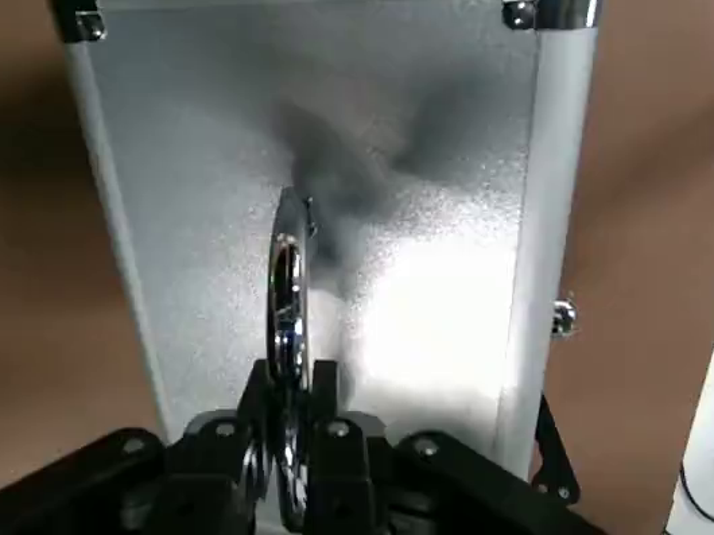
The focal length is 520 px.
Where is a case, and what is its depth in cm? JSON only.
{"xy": [399, 77], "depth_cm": 15.0}
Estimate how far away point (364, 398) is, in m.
0.202
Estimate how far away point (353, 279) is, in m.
0.183
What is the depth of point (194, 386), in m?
0.214
